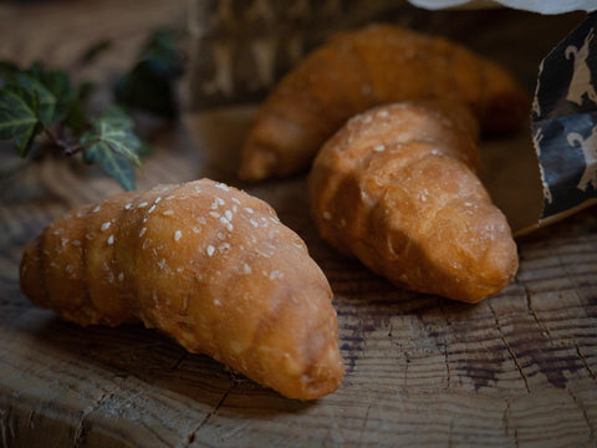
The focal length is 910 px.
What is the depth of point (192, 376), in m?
0.343
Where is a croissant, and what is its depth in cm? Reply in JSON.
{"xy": [194, 281], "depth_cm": 33.0}
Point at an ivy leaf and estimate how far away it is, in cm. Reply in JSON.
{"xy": [113, 146], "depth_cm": 41.0}
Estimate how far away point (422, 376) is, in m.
0.337
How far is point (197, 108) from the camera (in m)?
0.526
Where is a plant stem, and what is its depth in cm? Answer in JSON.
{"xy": [62, 142], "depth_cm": 43.5}
